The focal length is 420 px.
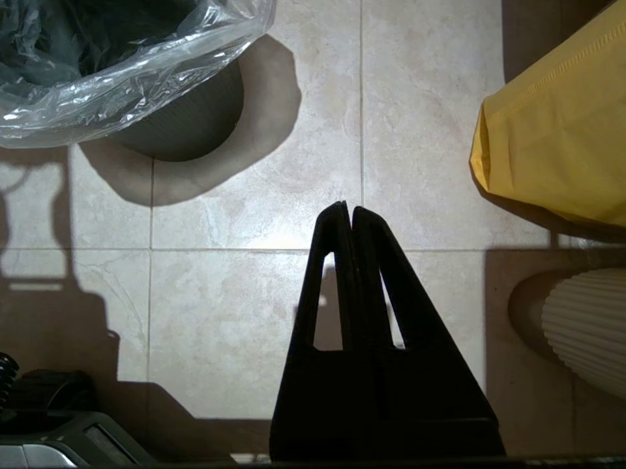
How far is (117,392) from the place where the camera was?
1.907 feet

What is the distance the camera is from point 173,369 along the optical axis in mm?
581

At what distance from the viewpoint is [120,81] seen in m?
0.30

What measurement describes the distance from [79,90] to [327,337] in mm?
416

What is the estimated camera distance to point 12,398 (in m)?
0.46

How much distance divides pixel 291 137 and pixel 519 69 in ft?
1.09

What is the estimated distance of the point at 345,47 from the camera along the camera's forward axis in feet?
1.95

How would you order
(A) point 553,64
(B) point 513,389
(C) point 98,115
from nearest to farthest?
(C) point 98,115 < (A) point 553,64 < (B) point 513,389

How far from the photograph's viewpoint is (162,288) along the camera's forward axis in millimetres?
586

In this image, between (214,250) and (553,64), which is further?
(214,250)

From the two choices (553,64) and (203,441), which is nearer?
(553,64)

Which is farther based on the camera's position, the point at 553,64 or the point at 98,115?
the point at 553,64

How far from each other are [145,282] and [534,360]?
1.796 ft

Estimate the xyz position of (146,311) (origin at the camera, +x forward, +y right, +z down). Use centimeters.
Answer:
(58.5, -23.2, 10.6)

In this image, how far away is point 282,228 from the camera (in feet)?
1.92

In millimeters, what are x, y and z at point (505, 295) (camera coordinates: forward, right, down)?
(574, 265, 84)

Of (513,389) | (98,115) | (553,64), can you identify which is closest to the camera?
(98,115)

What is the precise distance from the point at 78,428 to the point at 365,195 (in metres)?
0.42

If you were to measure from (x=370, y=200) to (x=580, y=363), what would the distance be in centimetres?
31.1

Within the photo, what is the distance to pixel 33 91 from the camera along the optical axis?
0.31 metres

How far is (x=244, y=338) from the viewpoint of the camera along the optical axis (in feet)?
1.90

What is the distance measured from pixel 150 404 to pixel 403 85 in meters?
0.56

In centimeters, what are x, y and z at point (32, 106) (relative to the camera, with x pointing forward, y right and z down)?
(28.8, -19.2, -8.7)
